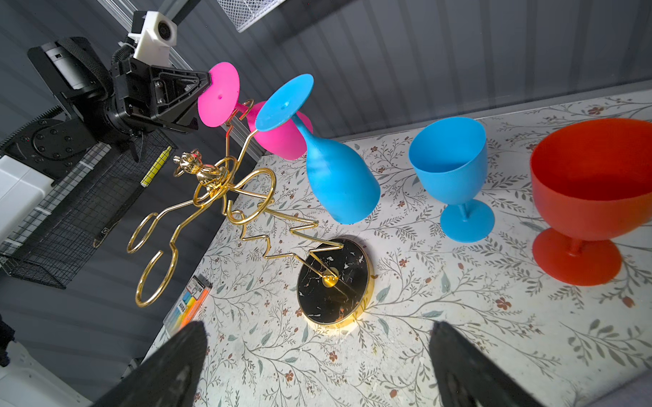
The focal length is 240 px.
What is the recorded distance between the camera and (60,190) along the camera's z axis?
1.766 ft

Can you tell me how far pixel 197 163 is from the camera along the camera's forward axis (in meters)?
0.25

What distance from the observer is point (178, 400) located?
3.11 inches

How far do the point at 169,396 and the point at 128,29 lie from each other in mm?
909

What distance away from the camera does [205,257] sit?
0.76 m

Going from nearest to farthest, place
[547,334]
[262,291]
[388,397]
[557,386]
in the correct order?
[557,386], [547,334], [388,397], [262,291]

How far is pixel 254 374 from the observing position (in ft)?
1.48

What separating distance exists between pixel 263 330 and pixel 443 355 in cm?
47.7

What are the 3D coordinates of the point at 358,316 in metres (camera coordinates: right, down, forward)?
(0.053, 0.175, 0.406)

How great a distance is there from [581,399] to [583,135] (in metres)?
0.24

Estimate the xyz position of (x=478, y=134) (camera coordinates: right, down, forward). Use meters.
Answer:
(0.175, -0.075, 0.282)

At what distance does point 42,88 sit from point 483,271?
3.119ft

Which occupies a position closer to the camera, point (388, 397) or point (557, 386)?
point (557, 386)

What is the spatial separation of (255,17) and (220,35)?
0.950ft

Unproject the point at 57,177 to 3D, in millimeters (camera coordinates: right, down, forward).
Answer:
(-340, -31, 292)

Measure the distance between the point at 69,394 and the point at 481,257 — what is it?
25.20 inches

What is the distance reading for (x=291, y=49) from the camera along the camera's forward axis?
561mm

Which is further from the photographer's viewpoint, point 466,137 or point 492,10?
point 492,10

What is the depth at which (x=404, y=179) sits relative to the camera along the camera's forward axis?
505 millimetres

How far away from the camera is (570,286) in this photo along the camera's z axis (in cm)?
29.4

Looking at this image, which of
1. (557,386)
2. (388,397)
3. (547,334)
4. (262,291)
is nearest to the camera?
(557,386)

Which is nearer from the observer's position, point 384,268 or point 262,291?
point 384,268

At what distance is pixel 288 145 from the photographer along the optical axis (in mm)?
355
